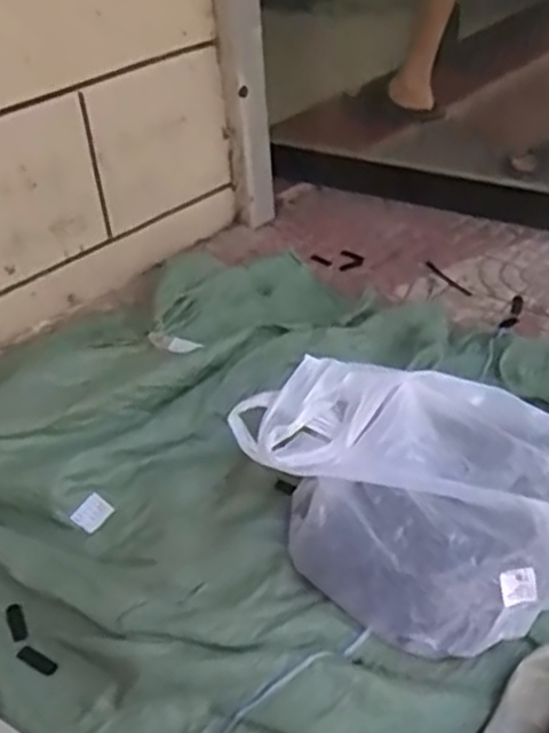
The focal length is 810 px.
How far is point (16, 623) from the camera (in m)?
1.013
